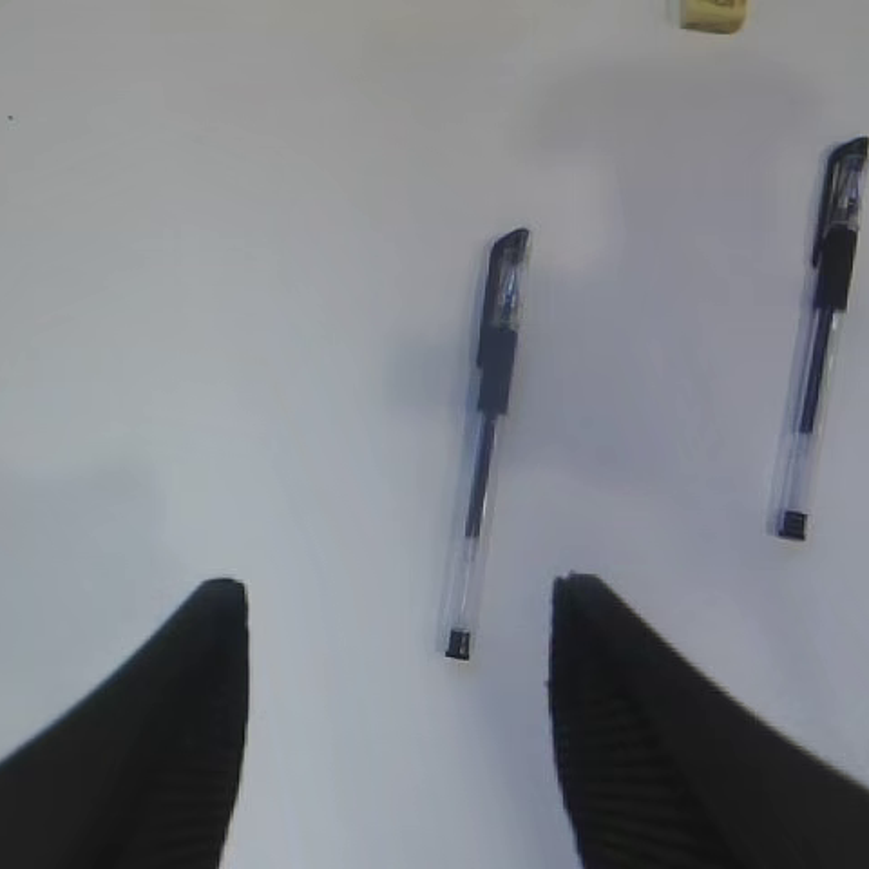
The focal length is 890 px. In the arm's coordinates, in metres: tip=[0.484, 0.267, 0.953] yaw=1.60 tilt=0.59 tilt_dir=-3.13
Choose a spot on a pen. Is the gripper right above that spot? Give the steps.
Pen: pixel (839, 225)
Where the gripper would land: (383, 620)
Offset right in the image ≈ 0.161 m
Offset up in the image ≈ 0.141 m
Image right, in the arm's axes = (cos(yaw), sin(yaw)) = (cos(1.60), sin(1.60)) = (-0.029, 1.000)
Image up, in the arm's axes = (-sin(yaw), cos(yaw)) = (-1.000, -0.029)
Move = offset right · image right + offset up · image up = 0.161 · (-0.029, 1.000) + 0.141 · (-1.000, -0.029) = (-0.146, 0.157) m
New position = tip + move = (0.484, 0.267) + (-0.146, 0.157) = (0.338, 0.424) m
Distance to move = √((-0.146)² + 0.157²) = 0.214 m
Lined up (within 0.02 m)? 0.214 ≥ 0.02, so no
